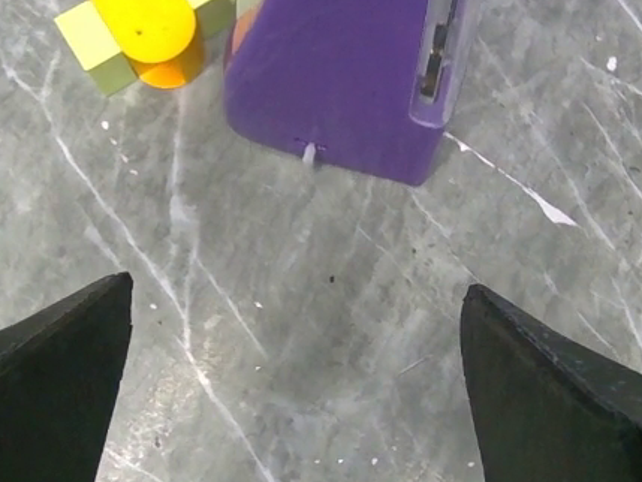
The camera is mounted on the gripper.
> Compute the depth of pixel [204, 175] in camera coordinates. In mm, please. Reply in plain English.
Pixel [204, 175] sits 321mm from the camera.
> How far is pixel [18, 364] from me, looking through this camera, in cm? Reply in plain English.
Relative to the camera, pixel [18, 364] sits at a depth of 9.3cm.
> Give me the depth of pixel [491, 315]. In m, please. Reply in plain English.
The distance between the lens and pixel [491, 315] is 0.124m.
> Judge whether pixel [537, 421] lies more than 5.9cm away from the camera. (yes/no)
yes
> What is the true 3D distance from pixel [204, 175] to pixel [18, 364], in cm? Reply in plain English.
Measured in 3D, the distance from pixel [204, 175] to pixel [18, 364] is 23.4cm.
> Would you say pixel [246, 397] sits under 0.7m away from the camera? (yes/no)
yes
